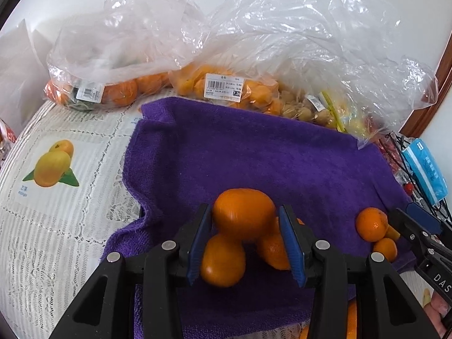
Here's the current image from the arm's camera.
> How wide do my fingers need to spread to hold the large orange mandarin at (242, 212)?
(A) 0.6 inches (B) 1.4 inches (C) 0.4 inches (D) 0.9 inches
B
> Find the distance between the large orange mandarin at (242, 212) and the purple towel at (188, 150).
(A) 7.9 inches (B) 4.4 inches
B
> Report the depth value at the purple towel at (188, 150).
(A) 7.4 inches (B) 14.2 inches
A
